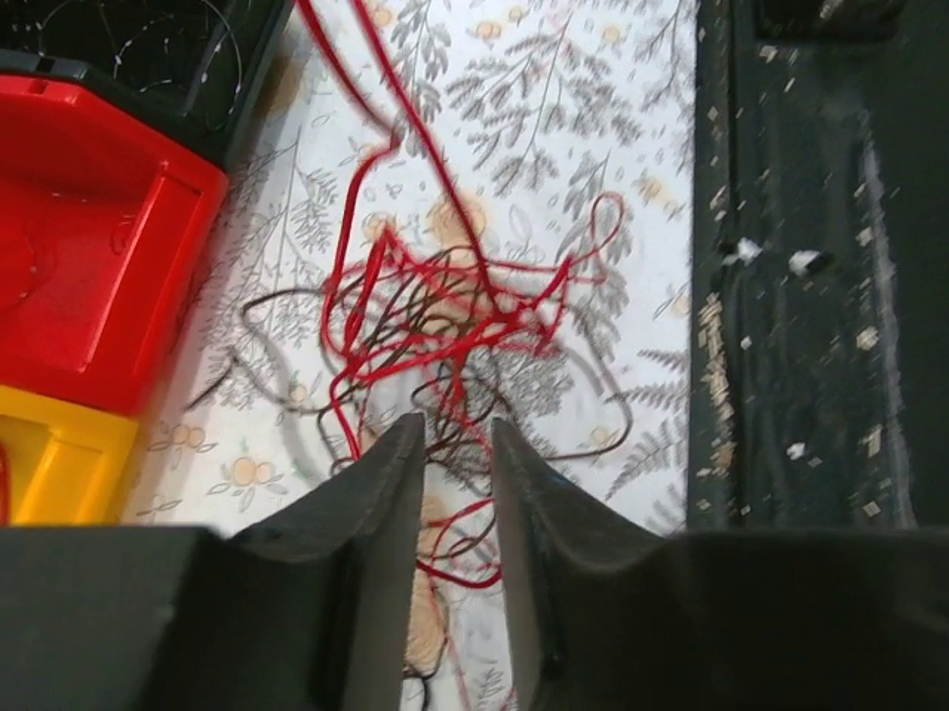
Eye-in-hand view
distance camera the black plastic bin seen at (183, 65)
Tell me briefly.
Answer:
About 0.321 m.
distance camera the yellow bin seen at (67, 451)
Tell me briefly.
Answer:
About 0.229 m.
distance camera the red plastic bin seen at (110, 206)
Tell me briefly.
Answer:
About 0.302 m.
Is the red plastic bin seen at (110, 206) to your left, gripper-wise? Yes or no?
Answer:
yes
Give the horizontal offset in the image from the fingertips to the black plastic bin seen at (183, 65). Tell me briefly.
Answer:
0.156 m to the left, more or less.
Operator check: the yellow bin seen at (67, 451) left or right of TCP? Tell me briefly.
Answer:
I'd say left.
